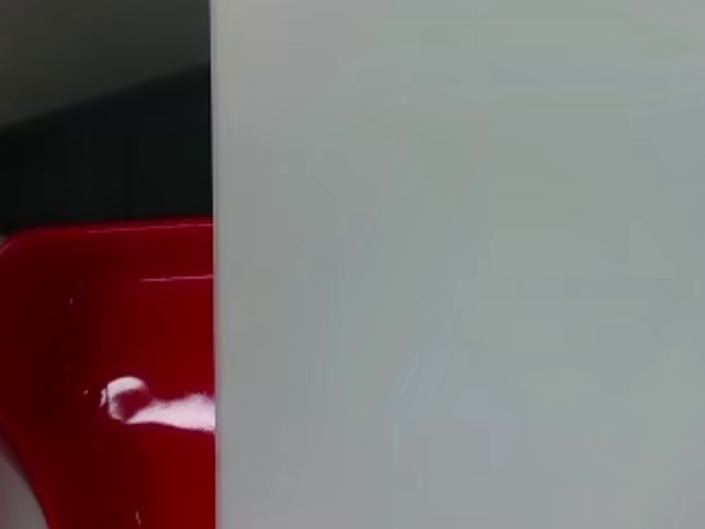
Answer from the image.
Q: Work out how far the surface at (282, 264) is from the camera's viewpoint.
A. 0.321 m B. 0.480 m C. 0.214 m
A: C.
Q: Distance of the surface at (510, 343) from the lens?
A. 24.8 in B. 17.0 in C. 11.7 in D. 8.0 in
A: D.
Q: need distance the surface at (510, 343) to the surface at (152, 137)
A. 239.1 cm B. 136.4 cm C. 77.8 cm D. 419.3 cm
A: C.
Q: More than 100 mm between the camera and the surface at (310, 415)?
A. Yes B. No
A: A.
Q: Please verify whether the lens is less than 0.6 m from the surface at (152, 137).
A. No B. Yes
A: A.
